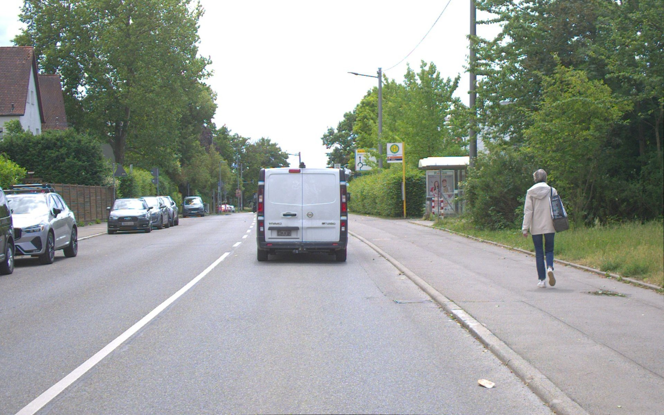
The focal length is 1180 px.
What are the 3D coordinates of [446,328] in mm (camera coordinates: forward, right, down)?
(13010, 1287, 1359)

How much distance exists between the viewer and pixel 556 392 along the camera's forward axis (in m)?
8.63

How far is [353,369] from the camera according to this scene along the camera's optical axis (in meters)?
9.99

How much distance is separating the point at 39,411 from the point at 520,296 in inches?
368

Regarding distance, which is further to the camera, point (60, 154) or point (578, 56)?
point (60, 154)

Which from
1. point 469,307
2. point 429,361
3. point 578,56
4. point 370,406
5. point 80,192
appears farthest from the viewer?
point 80,192

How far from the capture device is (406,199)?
2195 inches

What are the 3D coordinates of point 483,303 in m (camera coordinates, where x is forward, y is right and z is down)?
(15.10, 1.95, 1.27)

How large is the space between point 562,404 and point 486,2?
33.3 meters

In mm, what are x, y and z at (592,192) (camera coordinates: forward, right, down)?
(29111, 6464, -271)

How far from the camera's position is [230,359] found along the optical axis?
34.7ft

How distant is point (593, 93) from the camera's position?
1117 inches

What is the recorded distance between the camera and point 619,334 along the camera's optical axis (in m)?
11.7

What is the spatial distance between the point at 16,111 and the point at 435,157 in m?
31.7

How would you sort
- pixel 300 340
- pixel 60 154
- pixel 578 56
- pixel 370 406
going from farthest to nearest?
pixel 60 154 → pixel 578 56 → pixel 300 340 → pixel 370 406

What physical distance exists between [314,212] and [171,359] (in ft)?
41.7

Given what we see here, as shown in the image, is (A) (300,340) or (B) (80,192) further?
(B) (80,192)

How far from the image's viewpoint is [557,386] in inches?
351

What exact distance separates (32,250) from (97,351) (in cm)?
1549

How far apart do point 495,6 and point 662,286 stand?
25780 millimetres

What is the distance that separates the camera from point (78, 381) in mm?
9298

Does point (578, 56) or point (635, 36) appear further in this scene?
point (578, 56)

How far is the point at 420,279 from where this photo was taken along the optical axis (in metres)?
19.6
